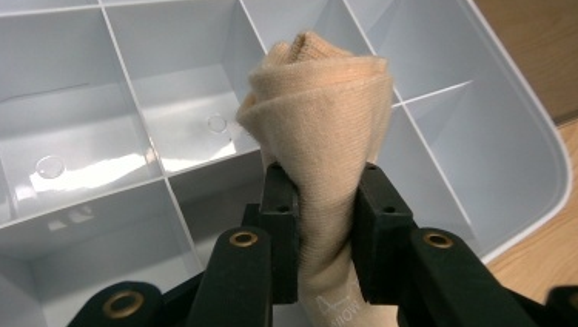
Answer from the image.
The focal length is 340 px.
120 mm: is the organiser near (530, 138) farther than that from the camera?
yep
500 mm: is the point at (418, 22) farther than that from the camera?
nope
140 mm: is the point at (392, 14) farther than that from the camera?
yep
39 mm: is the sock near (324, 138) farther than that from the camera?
yep
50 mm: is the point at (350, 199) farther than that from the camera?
yep
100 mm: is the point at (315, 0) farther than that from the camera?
yep
